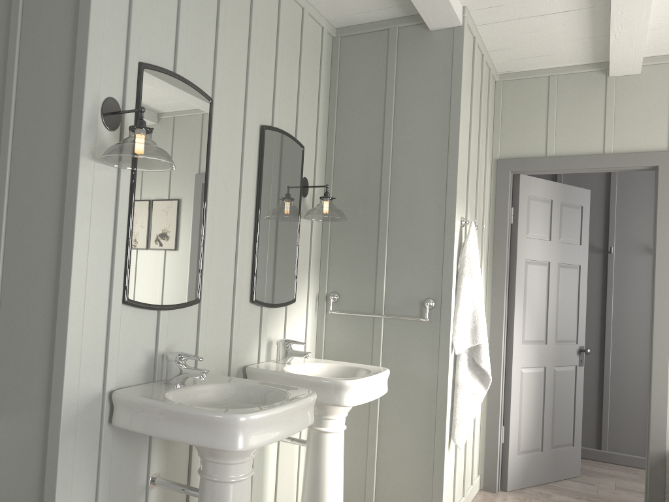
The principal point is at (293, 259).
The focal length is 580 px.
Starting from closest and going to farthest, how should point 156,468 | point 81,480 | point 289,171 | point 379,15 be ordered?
point 81,480 < point 156,468 < point 289,171 < point 379,15

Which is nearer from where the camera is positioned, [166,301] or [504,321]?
[166,301]

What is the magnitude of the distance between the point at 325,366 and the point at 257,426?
4.01 ft

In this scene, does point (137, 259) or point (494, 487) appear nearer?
point (137, 259)

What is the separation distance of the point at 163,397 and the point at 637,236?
4239 mm

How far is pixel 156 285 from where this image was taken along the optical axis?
209 cm

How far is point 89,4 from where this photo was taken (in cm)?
180

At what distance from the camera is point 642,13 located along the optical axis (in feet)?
9.16

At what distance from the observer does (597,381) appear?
469 centimetres

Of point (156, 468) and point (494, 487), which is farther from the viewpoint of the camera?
point (494, 487)

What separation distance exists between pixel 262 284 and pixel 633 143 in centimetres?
250

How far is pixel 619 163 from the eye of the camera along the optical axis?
3536mm

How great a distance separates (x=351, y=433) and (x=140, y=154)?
2.09m

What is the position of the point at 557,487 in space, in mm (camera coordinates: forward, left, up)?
(3942, -1798, -1551)

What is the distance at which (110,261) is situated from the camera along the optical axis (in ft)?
6.28

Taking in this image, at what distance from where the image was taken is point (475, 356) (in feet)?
10.0

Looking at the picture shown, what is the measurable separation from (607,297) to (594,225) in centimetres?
59

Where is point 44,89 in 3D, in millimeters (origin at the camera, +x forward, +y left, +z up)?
(1897, 821, 559)

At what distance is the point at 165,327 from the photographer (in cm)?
215

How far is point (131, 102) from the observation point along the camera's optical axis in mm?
1960

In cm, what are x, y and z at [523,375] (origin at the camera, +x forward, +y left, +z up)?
(387, -154, -77)

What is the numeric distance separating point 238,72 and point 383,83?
1027mm

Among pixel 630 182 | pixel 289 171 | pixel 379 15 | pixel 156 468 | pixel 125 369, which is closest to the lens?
pixel 125 369
